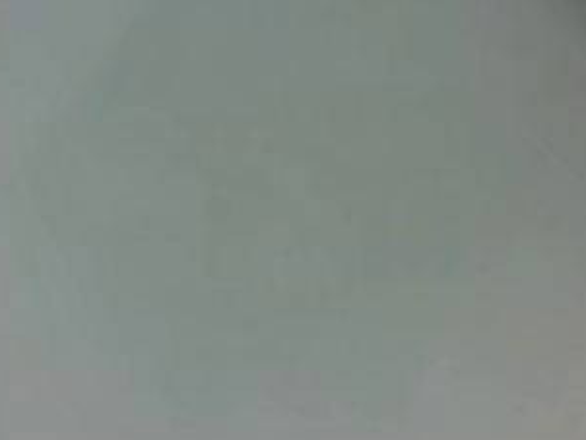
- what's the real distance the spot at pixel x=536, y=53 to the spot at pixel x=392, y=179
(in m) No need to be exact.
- Around 0.04 metres
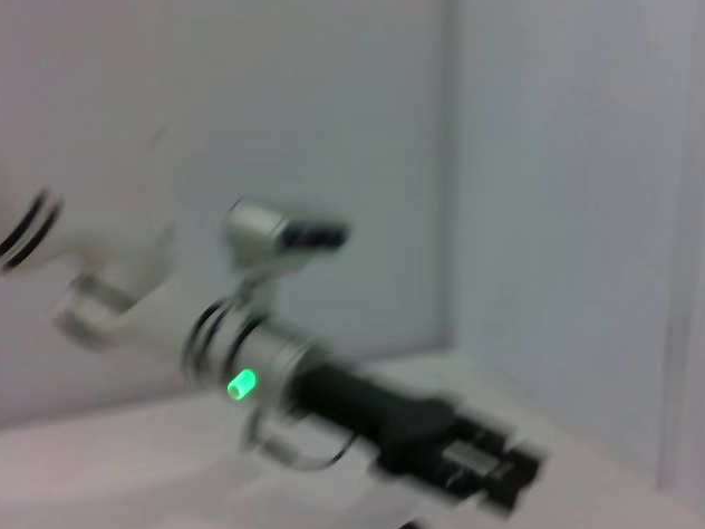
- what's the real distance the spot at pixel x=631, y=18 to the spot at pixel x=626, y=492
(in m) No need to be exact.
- Around 0.37 metres
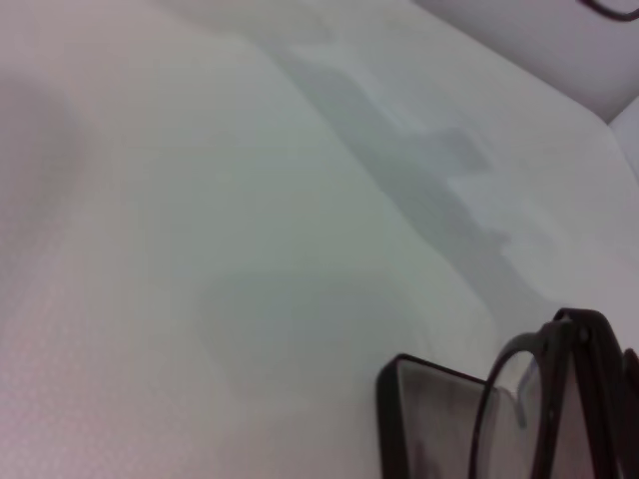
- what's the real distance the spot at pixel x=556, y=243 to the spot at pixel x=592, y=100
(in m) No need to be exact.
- Around 0.26 metres
